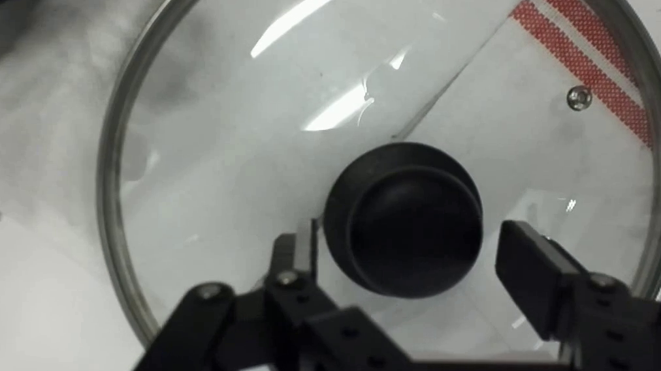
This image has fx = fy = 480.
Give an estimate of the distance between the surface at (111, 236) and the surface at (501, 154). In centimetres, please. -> ~17.7 centimetres
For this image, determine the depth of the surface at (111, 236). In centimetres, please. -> ~21.0 centimetres
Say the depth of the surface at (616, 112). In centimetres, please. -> ~21.4 centimetres
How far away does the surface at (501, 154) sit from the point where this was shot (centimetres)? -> ~21.5 centimetres
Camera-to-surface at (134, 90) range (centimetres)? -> ~20.6 centimetres
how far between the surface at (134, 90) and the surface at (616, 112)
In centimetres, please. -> ~21.0 centimetres
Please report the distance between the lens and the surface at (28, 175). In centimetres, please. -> ~21.0 centimetres
